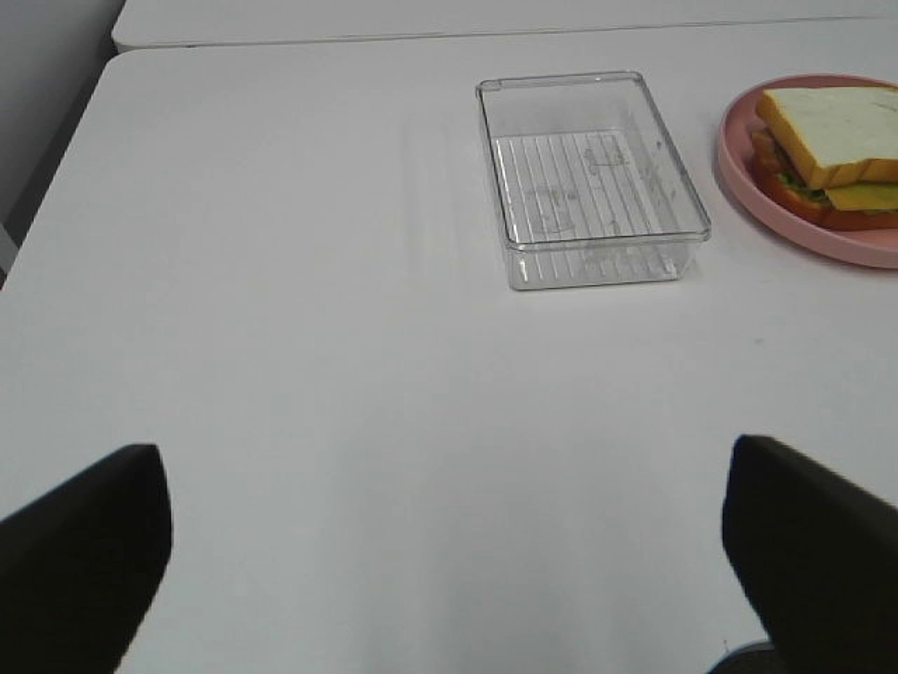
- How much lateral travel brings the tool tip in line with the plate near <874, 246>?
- Right: 28.6 centimetres
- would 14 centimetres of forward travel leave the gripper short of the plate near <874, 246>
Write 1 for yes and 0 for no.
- 1
